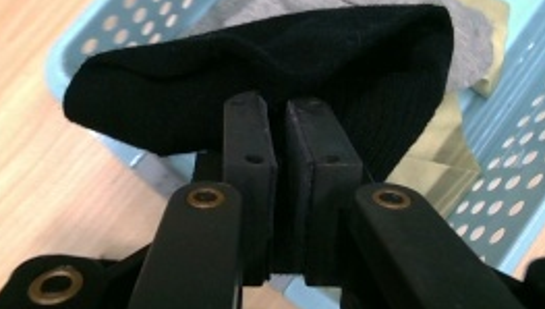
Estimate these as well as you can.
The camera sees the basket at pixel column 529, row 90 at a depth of 28.0 centimetres.
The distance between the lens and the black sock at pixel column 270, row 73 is 12.4 centimetres.
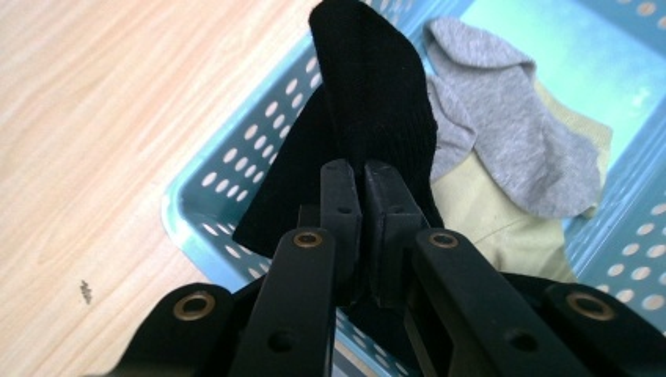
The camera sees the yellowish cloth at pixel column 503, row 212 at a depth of 21.6 centimetres.
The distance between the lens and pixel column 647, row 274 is 17.5 centimetres.
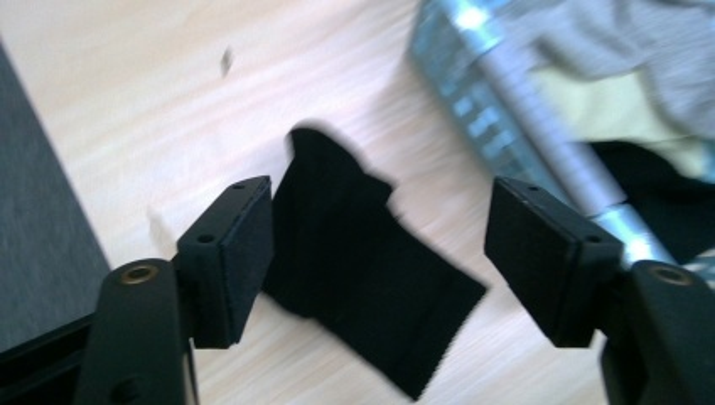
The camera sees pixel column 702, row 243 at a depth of 17.6 centimetres.
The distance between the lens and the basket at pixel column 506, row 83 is 14.9 centimetres.
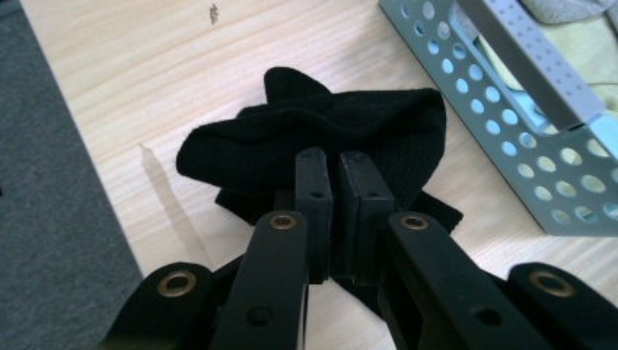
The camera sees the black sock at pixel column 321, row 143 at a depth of 13.0 centimetres.
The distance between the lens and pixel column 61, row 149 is 83.5 centimetres.
